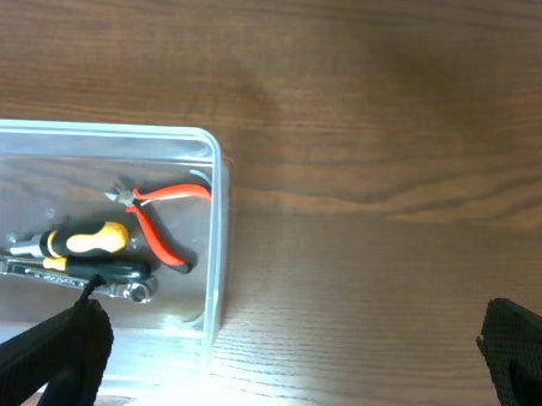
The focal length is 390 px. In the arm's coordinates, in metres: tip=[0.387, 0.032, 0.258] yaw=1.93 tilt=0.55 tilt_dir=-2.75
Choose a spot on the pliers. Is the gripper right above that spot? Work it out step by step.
Pliers: pixel (132, 198)
Spot straight below the gripper: (299, 262)
Gap right in the image ≈ -0.158 m
Gap up in the image ≈ 0.059 m
Image right, in the arm's axes = (cos(yaw), sin(yaw)) = (cos(1.93), sin(1.93)) = (-0.352, 0.936)
Image up, in the arm's axes = (-sin(yaw), cos(yaw)) = (-0.936, -0.352)
Move = gap right · image right + gap up · image up = -0.158 · (-0.352, 0.936) + 0.059 · (-0.936, -0.352) = (0.000, -0.169) m
Target = tip + move = (0.387, 0.032) + (0.000, -0.169) = (0.387, -0.137) m
Length of the move = √(0.000² + (-0.169)²) = 0.169 m
Lined up (within 0.02 m)? 0.169 ≥ 0.02, so no
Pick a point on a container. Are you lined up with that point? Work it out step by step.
Container: pixel (14, 177)
Spot straight below the gripper: (299, 262)
Gap right in the image ≈ -0.277 m
Gap up in the image ≈ 0.079 m
Image right, in the arm's axes = (cos(yaw), sin(yaw)) = (cos(1.93), sin(1.93)) = (-0.352, 0.936)
Image up, in the arm's axes = (-sin(yaw), cos(yaw)) = (-0.936, -0.352)
Move = gap right · image right + gap up · image up = -0.277 · (-0.352, 0.936) + 0.079 · (-0.936, -0.352) = (0.024, -0.287) m
Target = tip + move = (0.387, 0.032) + (0.024, -0.287) = (0.411, -0.255) m
Length of the move = √(0.024² + (-0.287)²) = 0.288 m
Lined up (within 0.02 m)? 0.288 ≥ 0.02, so no
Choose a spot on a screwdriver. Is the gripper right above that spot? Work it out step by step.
Screwdriver: pixel (95, 238)
Spot straight below the gripper: (299, 262)
Gap right in the image ≈ -0.180 m
Gap up in the image ≈ 0.021 m
Image right, in the arm's axes = (cos(yaw), sin(yaw)) = (cos(1.93), sin(1.93)) = (-0.352, 0.936)
Image up, in the arm's axes = (-sin(yaw), cos(yaw)) = (-0.936, -0.352)
Move = gap right · image right + gap up · image up = -0.180 · (-0.352, 0.936) + 0.021 · (-0.936, -0.352) = (0.044, -0.176) m
Target = tip + move = (0.387, 0.032) + (0.044, -0.176) = (0.431, -0.144) m
Length of the move = √(0.044² + (-0.176)²) = 0.181 m
Lined up (within 0.02 m)? 0.181 ≥ 0.02, so no
